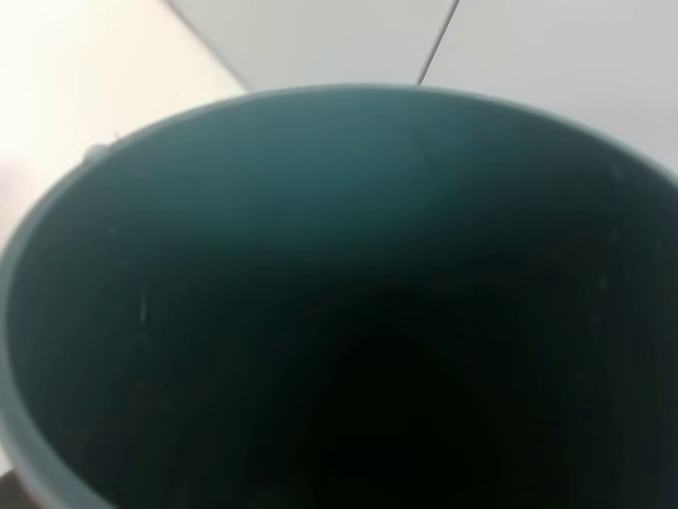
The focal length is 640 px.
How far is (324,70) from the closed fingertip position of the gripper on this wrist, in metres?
0.35

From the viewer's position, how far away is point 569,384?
0.13 m

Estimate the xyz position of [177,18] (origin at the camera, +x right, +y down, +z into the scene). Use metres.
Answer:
(-0.136, -0.205, 0.550)

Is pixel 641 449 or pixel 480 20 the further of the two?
pixel 480 20

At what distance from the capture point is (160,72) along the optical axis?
490 millimetres

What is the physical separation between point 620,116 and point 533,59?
0.05 m

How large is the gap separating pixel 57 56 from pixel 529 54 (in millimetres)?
330

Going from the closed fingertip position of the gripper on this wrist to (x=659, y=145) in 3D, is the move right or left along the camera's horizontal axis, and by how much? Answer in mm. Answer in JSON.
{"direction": "right", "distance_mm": 141}

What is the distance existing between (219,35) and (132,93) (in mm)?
91

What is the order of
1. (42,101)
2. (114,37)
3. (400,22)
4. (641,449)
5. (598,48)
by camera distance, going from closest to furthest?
(641,449) → (598,48) → (400,22) → (42,101) → (114,37)

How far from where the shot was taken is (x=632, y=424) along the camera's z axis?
0.10 metres

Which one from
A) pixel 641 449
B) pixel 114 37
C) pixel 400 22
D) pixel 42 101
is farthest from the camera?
pixel 114 37

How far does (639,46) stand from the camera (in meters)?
0.28

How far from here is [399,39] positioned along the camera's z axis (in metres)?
0.37

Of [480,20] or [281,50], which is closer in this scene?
[480,20]

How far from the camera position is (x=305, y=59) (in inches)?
17.40

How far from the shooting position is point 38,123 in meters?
0.41

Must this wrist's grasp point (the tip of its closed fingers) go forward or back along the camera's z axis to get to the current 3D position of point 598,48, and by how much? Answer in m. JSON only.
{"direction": "forward", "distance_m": 0.177}

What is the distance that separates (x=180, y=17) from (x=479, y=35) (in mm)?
306

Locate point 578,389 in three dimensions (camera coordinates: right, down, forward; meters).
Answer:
(0.045, 0.024, 0.119)

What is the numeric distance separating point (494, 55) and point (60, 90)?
11.38 inches

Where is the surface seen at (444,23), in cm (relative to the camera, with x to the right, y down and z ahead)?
(5.8, -12.7, 34.8)

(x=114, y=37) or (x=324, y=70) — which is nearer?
(x=324, y=70)

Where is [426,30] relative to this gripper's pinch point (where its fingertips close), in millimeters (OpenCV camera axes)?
(45, -158, 239)

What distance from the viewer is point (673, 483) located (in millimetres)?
91

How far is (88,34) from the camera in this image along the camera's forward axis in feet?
1.62
